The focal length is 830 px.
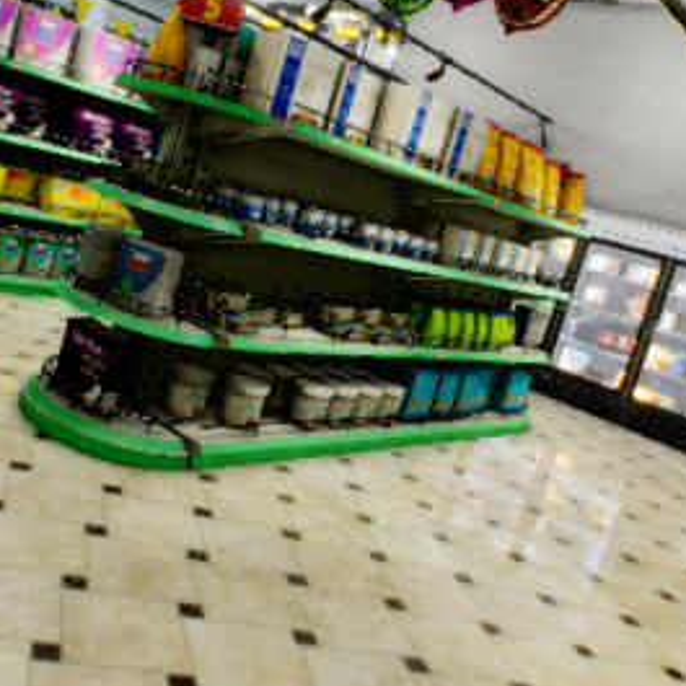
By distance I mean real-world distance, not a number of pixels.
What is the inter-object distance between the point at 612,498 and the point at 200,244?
3826 mm

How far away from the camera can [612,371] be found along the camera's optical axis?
10.5 m

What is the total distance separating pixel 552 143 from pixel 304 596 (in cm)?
907

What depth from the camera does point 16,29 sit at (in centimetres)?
662

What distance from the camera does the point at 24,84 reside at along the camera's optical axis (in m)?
7.09

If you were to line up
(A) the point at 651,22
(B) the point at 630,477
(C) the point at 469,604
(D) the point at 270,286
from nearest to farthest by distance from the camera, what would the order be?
(C) the point at 469,604, (D) the point at 270,286, (B) the point at 630,477, (A) the point at 651,22

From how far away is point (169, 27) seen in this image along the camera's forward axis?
14.1 ft

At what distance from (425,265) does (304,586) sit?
8.57ft

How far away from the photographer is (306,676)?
2999mm

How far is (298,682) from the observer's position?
2954 millimetres

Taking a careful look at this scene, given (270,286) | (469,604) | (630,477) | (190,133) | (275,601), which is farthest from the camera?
(630,477)

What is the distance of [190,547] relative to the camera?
3634 mm

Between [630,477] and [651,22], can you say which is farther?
[651,22]

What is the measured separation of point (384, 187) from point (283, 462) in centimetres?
215

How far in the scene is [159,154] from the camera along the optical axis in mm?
7958

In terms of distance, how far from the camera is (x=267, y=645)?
3102mm

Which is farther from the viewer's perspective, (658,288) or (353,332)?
(658,288)

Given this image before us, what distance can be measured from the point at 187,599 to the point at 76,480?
1.01m

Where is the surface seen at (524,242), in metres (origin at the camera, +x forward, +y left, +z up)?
(7.89, -1.68, 0.98)

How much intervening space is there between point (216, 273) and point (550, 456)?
3.71 meters

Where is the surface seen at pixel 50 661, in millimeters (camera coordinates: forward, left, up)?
(2616, 918, -980)

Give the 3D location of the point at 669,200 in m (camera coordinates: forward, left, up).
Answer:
(10.36, -3.97, 1.79)

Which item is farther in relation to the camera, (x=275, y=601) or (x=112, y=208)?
(x=112, y=208)
